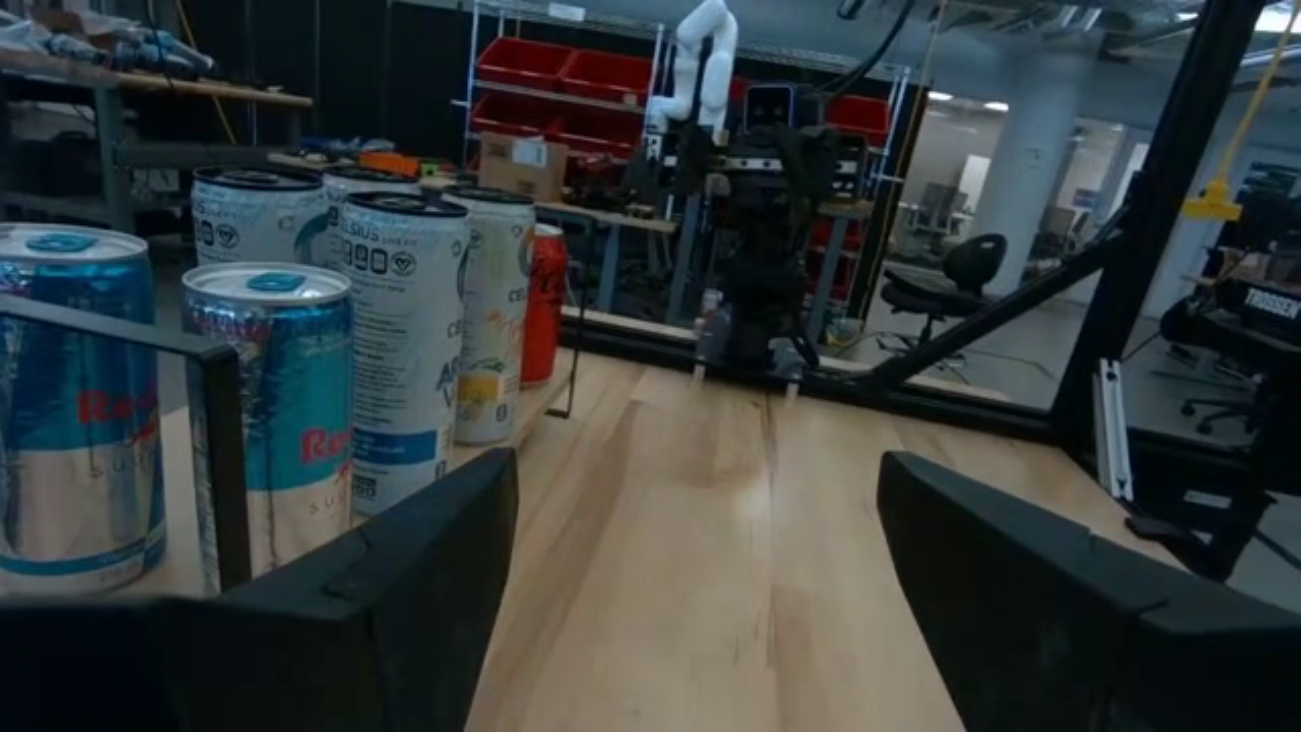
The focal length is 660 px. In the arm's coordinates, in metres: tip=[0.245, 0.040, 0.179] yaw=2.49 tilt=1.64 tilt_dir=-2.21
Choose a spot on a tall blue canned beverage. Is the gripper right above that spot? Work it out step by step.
Tall blue canned beverage: pixel (84, 517)
Spot straight below the gripper: below the image
Gap right in the image ≈ -0.206 m
Gap up in the image ≈ 0.116 m
Image right, in the arm's axes = (cos(yaw), sin(yaw)) = (cos(2.49), sin(2.49)) = (-0.795, 0.606)
Image up, in the arm's axes = (-sin(yaw), cos(yaw)) = (-0.606, -0.795)
Move = gap right × image right + gap up × image up = -0.206 × (-0.795, 0.606) + 0.116 × (-0.606, -0.795) = (0.093, -0.217) m
Target = tip + move = (0.245, 0.040) + (0.093, -0.217) = (0.338, -0.177) m
Length of the move = √(0.093² + (-0.217)²) = 0.236 m
Lined up (within 0.02 m)? 0.236 ≥ 0.02, so no
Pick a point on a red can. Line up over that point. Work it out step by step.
Red can: pixel (549, 257)
Spot straight below the gripper: below the image
Gap right in the image ≈ -0.087 m
Gap up in the image ≈ 0.396 m
Image right, in the arm's axes = (cos(yaw), sin(yaw)) = (cos(2.49), sin(2.49)) = (-0.795, 0.606)
Image up, in the arm's axes = (-sin(yaw), cos(yaw)) = (-0.606, -0.795)
Move = gap right × image right + gap up × image up = -0.087 × (-0.795, 0.606) + 0.396 × (-0.606, -0.795) = (-0.171, -0.368) m
Target = tip + move = (0.245, 0.040) + (-0.171, -0.368) = (0.074, -0.328) m
Length of the move = √((-0.171)² + (-0.368)²) = 0.406 m
Lined up before moving (within 0.02 m)? 0.406 ≥ 0.02, so no
